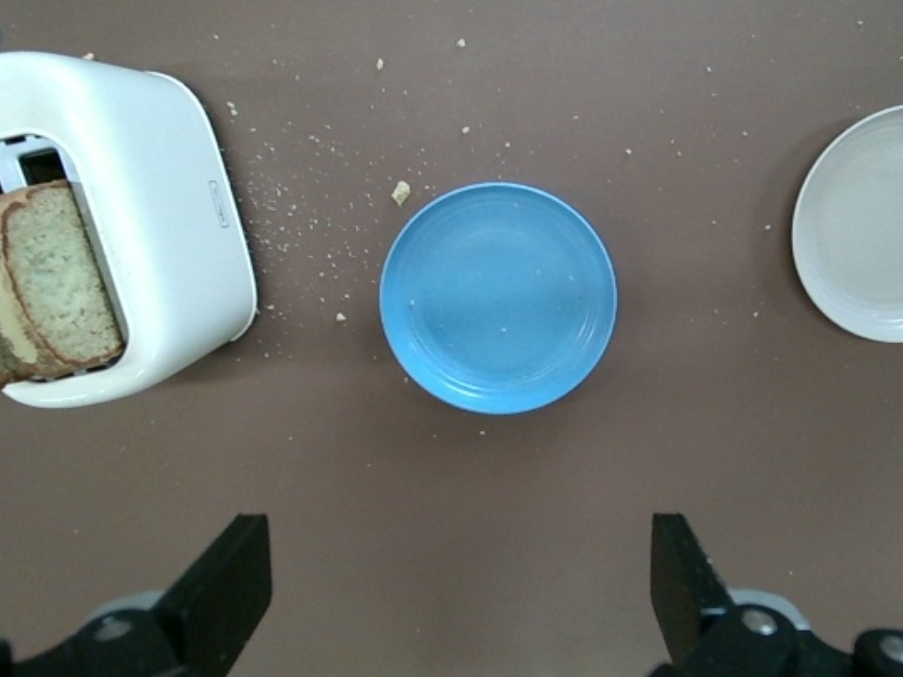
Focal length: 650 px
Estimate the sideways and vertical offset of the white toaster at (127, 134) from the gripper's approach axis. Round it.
The gripper should go 23 cm to the left and 13 cm up.
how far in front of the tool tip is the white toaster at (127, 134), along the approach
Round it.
Looks like 26 cm.
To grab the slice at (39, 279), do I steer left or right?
left
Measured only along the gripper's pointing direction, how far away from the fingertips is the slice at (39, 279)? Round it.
The slice at (39, 279) is 22 cm ahead.
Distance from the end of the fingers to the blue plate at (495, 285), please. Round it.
Looks like 40 cm.
